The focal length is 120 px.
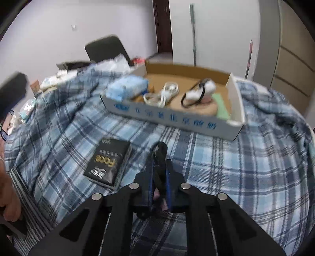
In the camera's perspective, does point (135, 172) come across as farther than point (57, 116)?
No

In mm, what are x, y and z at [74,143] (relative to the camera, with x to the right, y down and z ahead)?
(-147, 22, 178)

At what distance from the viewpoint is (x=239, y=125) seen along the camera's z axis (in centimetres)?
13.1

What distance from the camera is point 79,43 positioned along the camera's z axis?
1.123m

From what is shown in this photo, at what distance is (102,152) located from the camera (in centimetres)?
14.1

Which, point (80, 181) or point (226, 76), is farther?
point (226, 76)

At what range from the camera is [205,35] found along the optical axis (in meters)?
0.852

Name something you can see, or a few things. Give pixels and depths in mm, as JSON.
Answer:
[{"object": "plaid shirt", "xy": [226, 167], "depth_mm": 134}, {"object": "cardboard box", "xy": [171, 120], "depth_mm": 176}, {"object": "black tissue pack", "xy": [108, 163], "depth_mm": 129}]

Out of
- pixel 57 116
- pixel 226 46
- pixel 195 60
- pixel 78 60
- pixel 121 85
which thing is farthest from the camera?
pixel 78 60

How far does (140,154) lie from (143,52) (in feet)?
11.058

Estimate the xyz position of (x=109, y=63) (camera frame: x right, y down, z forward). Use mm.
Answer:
(-158, -227, 340)

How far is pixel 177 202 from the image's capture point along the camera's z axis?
0.066 m

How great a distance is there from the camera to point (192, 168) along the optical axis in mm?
140

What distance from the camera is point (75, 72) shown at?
0.378 m

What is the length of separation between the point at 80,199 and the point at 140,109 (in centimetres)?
15.9

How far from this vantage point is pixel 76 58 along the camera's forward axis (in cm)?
118.6

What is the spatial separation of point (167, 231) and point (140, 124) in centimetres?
16.1

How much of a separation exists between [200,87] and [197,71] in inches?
5.40
